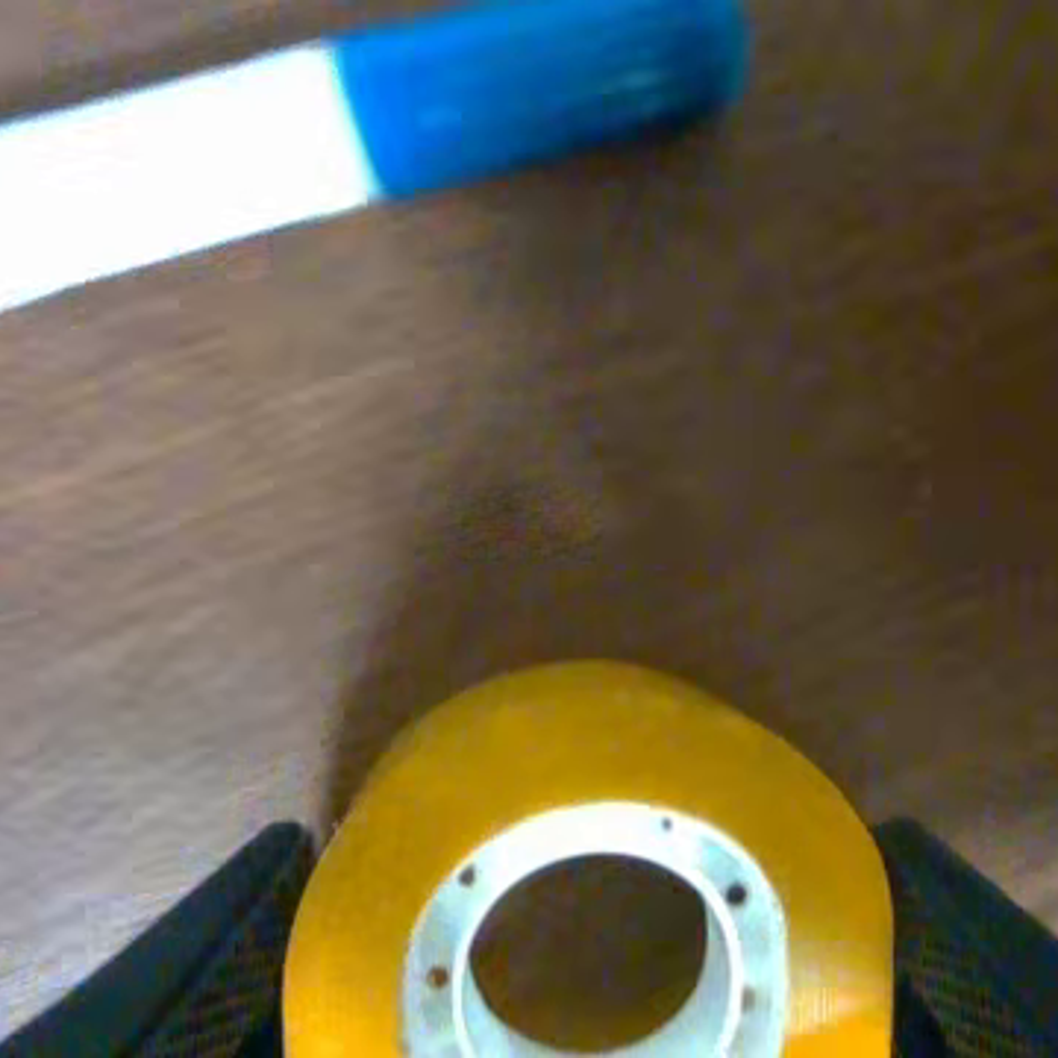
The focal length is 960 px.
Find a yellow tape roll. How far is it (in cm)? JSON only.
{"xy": [580, 762], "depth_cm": 8.5}
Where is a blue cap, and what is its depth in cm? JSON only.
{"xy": [506, 83], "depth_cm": 9.0}
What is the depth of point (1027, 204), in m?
0.105
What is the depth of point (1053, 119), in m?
0.105
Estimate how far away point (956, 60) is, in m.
0.104
